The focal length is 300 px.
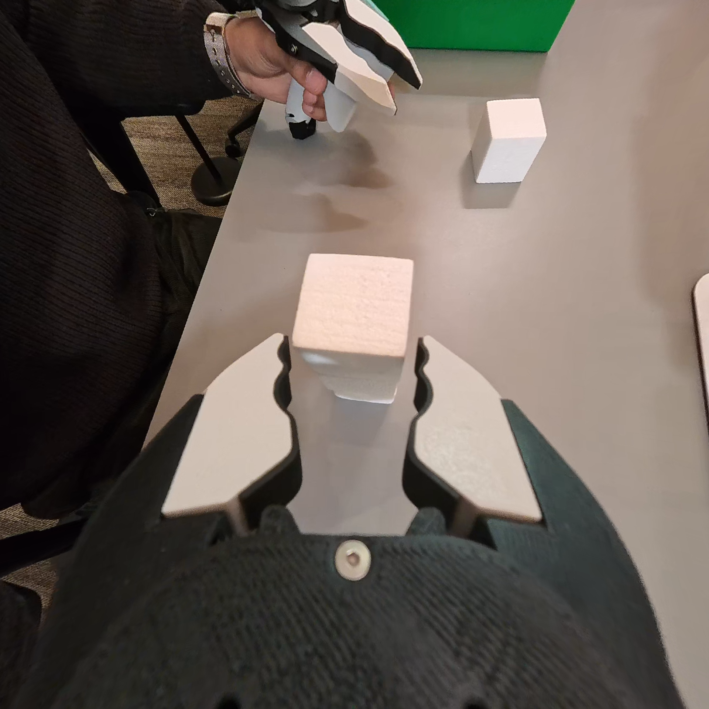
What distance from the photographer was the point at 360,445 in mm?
255

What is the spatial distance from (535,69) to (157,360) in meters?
0.570

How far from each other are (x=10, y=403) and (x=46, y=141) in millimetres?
223

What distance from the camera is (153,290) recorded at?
343 millimetres

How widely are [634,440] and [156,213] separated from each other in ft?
1.983

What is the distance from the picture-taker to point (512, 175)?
1.023 feet

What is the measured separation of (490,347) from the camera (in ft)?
0.890

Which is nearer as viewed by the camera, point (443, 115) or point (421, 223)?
point (421, 223)

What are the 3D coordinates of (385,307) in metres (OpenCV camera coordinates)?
(0.013, -0.021, 0.129)

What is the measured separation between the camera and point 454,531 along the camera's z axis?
0.225 ft

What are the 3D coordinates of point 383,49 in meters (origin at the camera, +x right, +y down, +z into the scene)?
(0.026, -0.271, 0.264)

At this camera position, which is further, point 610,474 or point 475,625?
point 610,474

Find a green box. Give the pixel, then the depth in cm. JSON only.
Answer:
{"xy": [472, 23], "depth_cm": 35.3}

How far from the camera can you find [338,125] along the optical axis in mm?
288

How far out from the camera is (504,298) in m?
0.283

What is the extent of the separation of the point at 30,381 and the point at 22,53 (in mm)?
262

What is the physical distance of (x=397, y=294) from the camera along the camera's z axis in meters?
0.130
